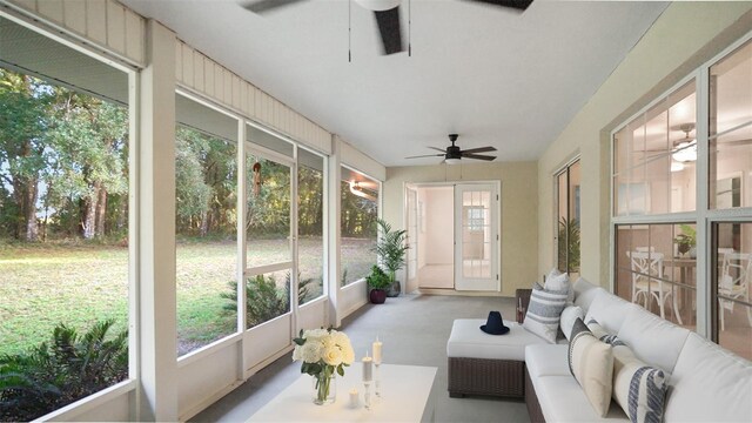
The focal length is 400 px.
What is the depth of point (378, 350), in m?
2.039
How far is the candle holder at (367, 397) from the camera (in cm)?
203.9
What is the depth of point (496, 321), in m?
3.258
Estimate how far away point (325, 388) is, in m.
2.029
